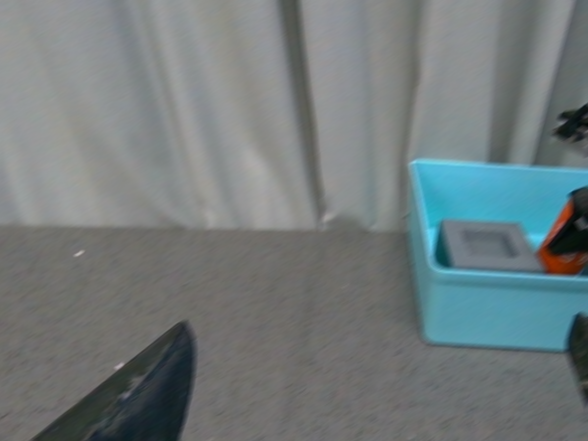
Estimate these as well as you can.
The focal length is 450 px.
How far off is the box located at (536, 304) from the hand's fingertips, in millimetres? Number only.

358

